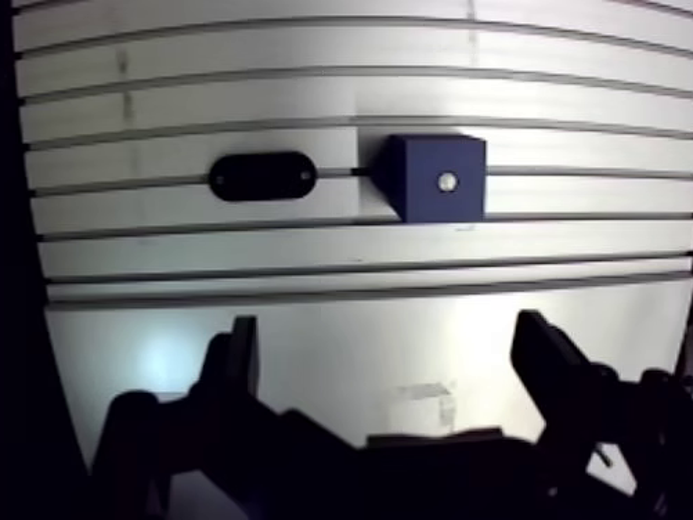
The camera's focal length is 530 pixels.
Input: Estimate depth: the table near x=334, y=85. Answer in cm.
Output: The camera is 49.0 cm from the table near x=334, y=85.
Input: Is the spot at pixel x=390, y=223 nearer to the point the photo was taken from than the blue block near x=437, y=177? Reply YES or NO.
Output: NO
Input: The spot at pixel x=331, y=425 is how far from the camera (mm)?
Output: Roughly 592 mm from the viewpoint.
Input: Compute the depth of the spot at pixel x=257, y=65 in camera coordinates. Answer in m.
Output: Looks like 0.477 m.
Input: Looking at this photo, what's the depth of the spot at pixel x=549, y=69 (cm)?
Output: 50.4 cm.
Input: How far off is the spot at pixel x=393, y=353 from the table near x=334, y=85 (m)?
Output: Around 0.287 m.
